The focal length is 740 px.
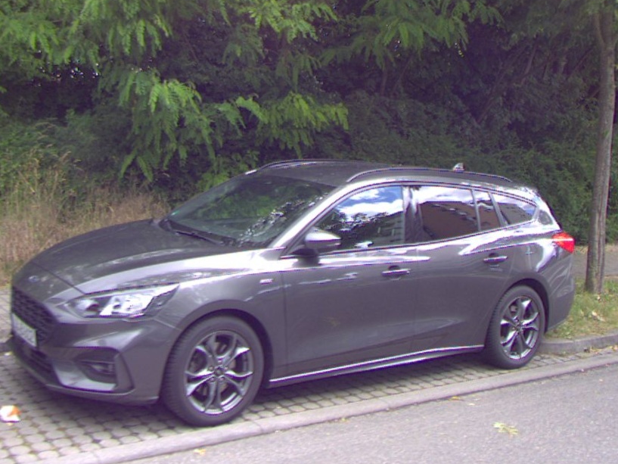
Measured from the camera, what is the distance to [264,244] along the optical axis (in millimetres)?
4555

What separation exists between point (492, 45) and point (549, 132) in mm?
1809

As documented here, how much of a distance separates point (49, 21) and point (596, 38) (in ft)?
21.2

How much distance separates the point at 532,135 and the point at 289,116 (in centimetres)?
603

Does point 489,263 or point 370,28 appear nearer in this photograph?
point 489,263

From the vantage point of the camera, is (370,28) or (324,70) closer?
(370,28)

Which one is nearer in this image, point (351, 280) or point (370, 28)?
point (351, 280)

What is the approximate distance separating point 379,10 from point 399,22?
105 cm

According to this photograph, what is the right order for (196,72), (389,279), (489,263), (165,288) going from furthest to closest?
(196,72), (489,263), (389,279), (165,288)

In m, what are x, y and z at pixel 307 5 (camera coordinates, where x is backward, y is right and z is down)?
(-8.01, -0.02, -2.36)

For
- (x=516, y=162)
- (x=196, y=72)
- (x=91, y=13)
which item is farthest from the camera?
(x=516, y=162)

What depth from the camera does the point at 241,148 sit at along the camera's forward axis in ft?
32.3

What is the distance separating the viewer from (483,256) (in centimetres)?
568

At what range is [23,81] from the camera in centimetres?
994

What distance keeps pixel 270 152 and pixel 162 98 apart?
2999 millimetres

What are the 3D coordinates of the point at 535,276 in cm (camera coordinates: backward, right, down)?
(-630, 180, 33)

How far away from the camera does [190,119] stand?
8.52 meters

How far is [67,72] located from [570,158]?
8459 mm

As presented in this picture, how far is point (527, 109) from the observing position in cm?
1405

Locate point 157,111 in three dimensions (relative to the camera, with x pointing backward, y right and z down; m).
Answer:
(-8.63, -1.80, -1.37)

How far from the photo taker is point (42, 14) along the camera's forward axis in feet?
24.6

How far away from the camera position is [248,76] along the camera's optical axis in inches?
371

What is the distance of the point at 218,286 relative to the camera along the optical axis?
4.25 meters
